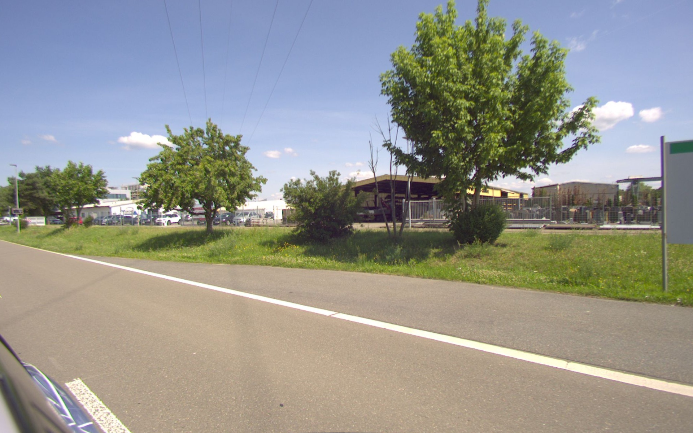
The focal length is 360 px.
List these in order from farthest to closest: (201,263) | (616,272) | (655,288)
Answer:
(201,263), (616,272), (655,288)

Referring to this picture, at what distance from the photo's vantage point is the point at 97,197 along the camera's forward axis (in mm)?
35494

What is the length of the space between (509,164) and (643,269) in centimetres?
474

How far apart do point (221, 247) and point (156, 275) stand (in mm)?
3550

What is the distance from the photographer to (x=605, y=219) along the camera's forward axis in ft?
78.2

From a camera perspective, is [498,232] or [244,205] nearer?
[498,232]

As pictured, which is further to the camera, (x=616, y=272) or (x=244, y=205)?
(x=244, y=205)

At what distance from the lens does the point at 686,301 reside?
5.99 m

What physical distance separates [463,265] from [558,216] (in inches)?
950

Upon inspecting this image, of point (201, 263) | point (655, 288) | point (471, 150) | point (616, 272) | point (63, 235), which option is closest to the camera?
point (655, 288)

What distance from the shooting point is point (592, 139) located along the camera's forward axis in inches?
381

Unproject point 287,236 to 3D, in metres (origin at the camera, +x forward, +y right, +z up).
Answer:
(16.61, -2.46, -0.97)

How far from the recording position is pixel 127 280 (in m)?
9.48

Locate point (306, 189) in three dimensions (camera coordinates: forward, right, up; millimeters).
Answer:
(14177, -1372, 971)

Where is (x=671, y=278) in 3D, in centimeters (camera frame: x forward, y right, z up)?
(721, 663, -123)

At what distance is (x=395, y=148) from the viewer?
11168 mm

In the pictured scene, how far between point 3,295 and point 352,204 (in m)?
11.2

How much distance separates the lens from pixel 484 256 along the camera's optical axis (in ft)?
33.7

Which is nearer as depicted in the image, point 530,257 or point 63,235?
point 530,257

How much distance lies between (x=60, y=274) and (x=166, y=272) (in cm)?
333

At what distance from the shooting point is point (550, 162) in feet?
33.8

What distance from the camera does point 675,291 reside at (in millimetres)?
6433

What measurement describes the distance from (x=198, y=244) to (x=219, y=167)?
12.6 feet
